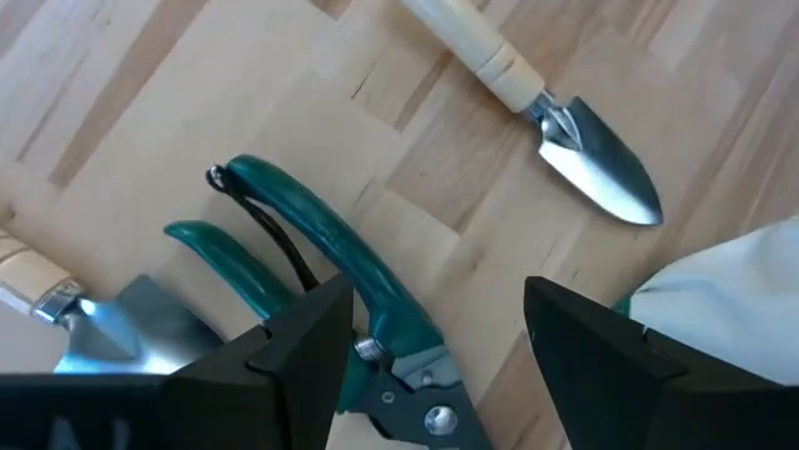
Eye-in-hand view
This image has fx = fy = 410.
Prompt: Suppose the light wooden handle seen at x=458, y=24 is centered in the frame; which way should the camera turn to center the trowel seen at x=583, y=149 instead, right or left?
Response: right

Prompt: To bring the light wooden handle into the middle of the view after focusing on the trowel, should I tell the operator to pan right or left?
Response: left

